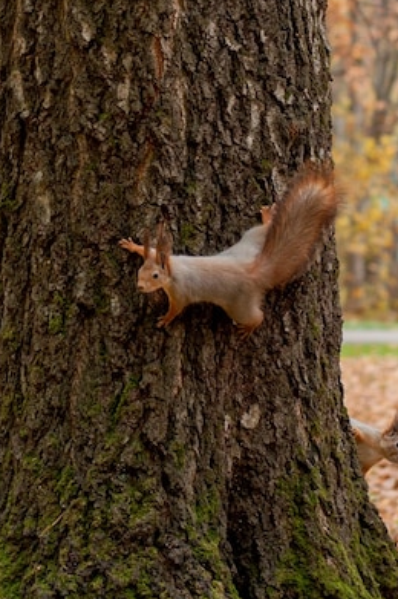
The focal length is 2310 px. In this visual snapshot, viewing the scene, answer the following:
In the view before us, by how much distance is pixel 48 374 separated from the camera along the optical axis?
6424 millimetres

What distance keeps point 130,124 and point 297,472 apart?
3.86 ft

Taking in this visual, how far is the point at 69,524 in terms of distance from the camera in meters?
6.26

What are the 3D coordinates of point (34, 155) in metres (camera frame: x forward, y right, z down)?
(6.49, -0.46, -0.40)

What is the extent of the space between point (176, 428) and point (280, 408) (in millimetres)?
469

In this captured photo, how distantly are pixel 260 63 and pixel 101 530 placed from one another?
1.41 m

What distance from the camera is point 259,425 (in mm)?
6602

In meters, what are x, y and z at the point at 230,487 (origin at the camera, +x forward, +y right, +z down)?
(6.55, 0.09, 0.53)

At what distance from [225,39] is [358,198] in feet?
130

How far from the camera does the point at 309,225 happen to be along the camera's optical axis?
6.56m

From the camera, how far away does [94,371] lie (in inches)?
248

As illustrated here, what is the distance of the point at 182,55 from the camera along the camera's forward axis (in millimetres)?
6317

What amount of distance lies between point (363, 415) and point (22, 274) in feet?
44.5

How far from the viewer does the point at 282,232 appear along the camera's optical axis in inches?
253

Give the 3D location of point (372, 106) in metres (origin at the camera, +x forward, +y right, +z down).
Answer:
(48.65, 3.66, -4.07)

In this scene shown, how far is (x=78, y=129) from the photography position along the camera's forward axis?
633 cm

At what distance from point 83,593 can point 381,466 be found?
384 inches

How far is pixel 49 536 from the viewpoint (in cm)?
631
